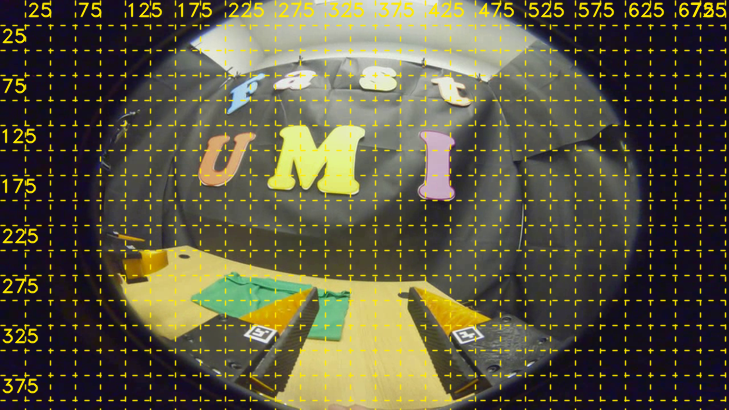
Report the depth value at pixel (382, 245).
About 64.1 centimetres.
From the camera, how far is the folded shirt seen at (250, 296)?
About 36.5 centimetres.
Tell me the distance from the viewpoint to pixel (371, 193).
About 63.3 centimetres.
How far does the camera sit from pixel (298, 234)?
About 60.9 centimetres.
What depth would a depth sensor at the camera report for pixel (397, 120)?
About 68.8 centimetres.
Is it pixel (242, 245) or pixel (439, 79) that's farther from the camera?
Pixel (439, 79).
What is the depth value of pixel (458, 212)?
About 64.0 centimetres.
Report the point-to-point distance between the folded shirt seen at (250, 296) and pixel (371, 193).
About 53.7 centimetres.
